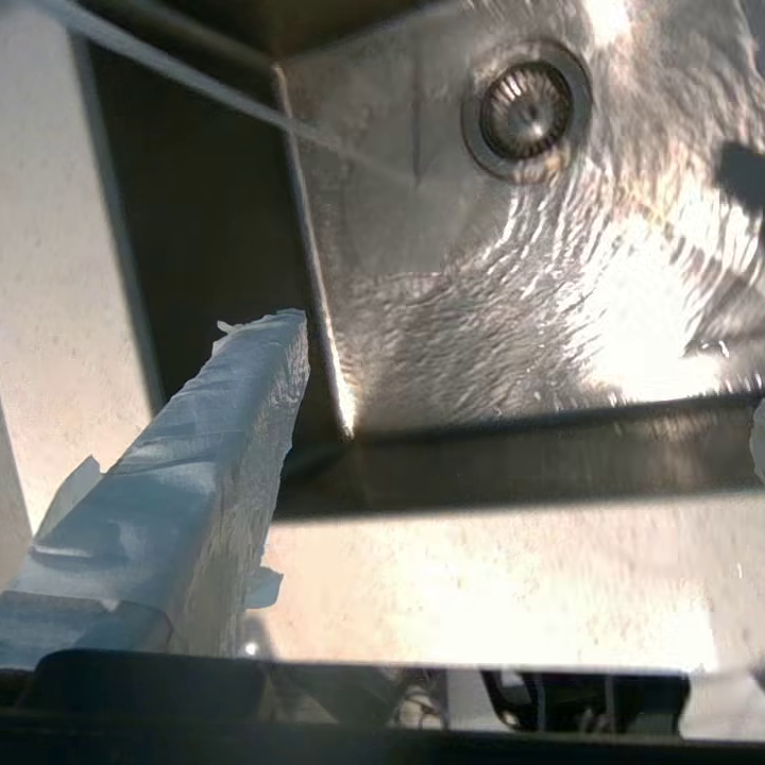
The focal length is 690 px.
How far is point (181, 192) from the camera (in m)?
0.554
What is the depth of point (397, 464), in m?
0.582
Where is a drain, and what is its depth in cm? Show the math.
Location: (528, 102)
Edge pixels: (526, 44), (526, 182)
Apparent span = 182 − 44 = 138 px
True span ≈ 11.6 cm
Depth = focal length × true span ÷ apparent span = 690 × 11.6 ÷ 138 = 58.0 cm
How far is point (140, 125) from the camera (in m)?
0.528
